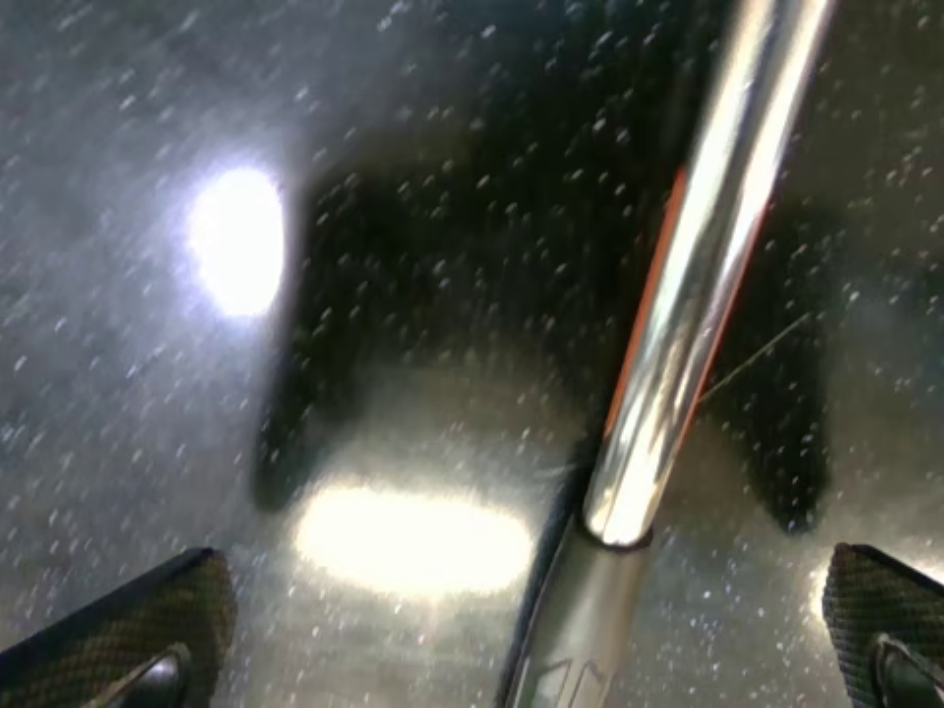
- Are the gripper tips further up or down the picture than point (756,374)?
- Down
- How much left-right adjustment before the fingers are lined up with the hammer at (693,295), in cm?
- Right: 2.1 centimeters
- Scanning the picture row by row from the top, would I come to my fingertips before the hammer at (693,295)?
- No
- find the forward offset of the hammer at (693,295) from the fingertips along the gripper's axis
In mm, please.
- 6 millimeters
